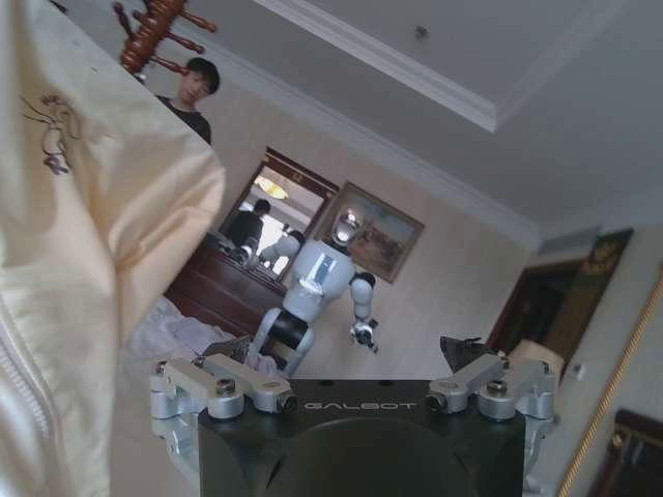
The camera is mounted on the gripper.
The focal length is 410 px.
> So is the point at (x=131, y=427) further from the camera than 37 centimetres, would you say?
Yes
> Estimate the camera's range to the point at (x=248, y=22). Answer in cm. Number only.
308.8
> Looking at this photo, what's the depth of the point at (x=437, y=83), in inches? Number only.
107.2
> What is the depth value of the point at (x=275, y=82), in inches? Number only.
147.0
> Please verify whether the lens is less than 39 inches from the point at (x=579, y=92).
No
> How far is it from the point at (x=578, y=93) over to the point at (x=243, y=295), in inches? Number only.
96.3
